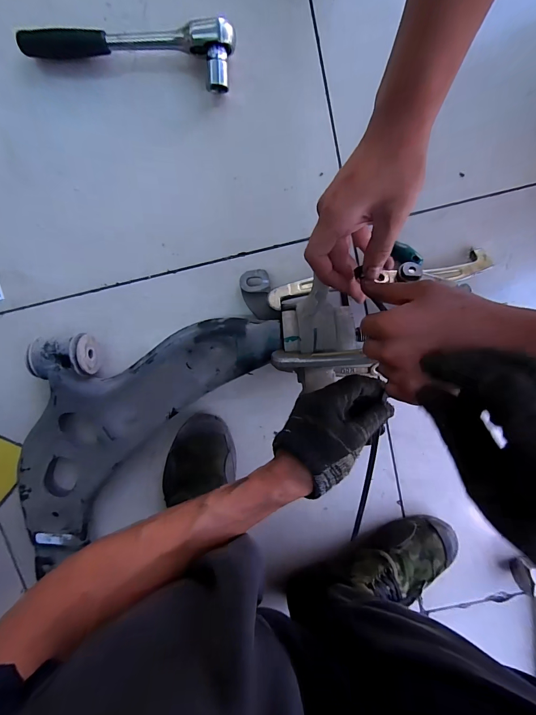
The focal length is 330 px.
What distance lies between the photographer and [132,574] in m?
0.27

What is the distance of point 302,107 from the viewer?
41.6 cm

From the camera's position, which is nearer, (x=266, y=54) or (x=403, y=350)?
(x=403, y=350)

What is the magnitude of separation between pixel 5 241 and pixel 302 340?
420mm

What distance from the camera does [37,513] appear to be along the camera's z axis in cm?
48.0

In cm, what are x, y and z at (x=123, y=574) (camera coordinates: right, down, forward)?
(-11.6, 17.5, 26.9)

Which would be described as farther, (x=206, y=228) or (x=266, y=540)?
(x=266, y=540)

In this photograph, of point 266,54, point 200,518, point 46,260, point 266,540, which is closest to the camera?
point 200,518

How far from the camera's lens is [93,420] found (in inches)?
17.30

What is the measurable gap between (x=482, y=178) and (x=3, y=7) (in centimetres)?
62.9

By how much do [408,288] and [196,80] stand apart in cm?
37.0

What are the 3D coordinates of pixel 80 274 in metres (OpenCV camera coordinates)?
(-0.253, -0.112, 0.450)

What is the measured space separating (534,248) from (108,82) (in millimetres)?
592

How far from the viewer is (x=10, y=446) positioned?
0.49 meters

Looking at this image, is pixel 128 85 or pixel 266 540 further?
pixel 266 540

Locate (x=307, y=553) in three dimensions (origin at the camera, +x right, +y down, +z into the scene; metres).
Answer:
(0.062, 0.303, 0.513)

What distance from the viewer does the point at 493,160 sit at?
42.6 cm

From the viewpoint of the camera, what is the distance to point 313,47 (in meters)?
0.41

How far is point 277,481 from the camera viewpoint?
0.31 meters

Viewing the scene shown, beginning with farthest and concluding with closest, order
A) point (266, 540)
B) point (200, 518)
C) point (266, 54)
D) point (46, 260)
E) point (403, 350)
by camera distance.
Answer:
point (266, 540) → point (46, 260) → point (266, 54) → point (200, 518) → point (403, 350)

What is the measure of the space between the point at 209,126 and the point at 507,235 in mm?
416

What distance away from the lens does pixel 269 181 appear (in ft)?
1.41

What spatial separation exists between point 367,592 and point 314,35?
0.69 metres
